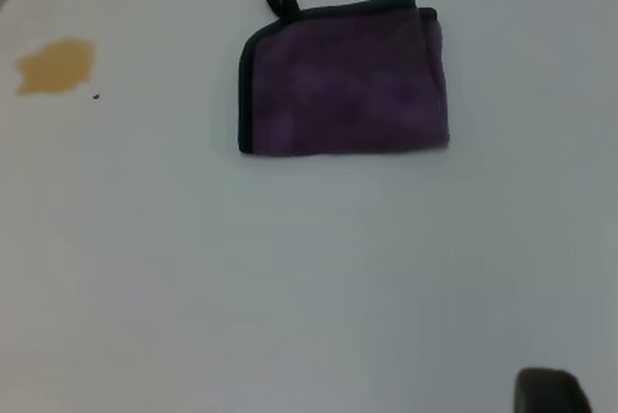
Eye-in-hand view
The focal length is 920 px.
Prompt: If you stood behind the lens, would the stain at (60,66) be on your right compared to the purple rag at (344,80)?
A) yes
B) no
Response: B

Prompt: Is it false that the stain at (60,66) is bigger than the purple rag at (344,80) in real life?
A) yes
B) no
Response: A

Prompt: Two boxes are each made to snugly fit one item, the stain at (60,66) or the purple rag at (344,80). Which box is made for the stain at (60,66), the smaller box or the bigger box?
A) the bigger box
B) the smaller box
Response: B

Prompt: With the camera looking straight north, which compass direction, west or east, leads from the stain at (60,66) toward the purple rag at (344,80)?
A) west
B) east
Response: B

